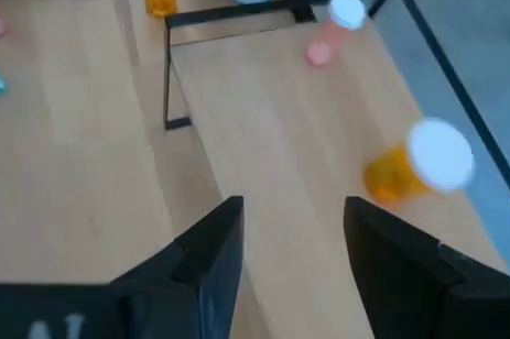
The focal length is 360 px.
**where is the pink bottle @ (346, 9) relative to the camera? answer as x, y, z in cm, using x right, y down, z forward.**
(6.5, -10.8, 26.0)

